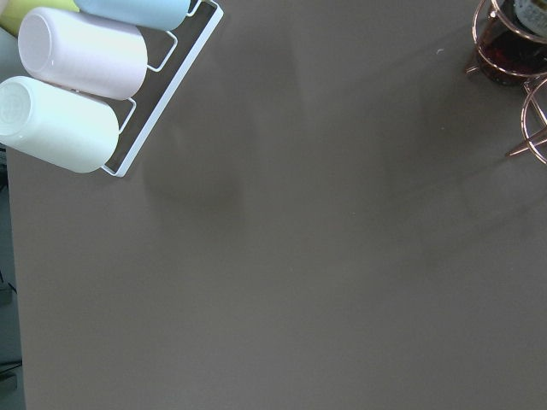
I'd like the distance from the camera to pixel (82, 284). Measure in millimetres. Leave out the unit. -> 474
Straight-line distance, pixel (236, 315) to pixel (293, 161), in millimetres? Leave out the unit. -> 173
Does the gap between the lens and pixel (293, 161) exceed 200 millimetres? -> Yes
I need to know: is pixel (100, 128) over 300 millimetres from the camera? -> Yes
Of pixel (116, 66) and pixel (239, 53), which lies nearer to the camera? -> pixel (116, 66)
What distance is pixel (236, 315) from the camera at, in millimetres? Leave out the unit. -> 421
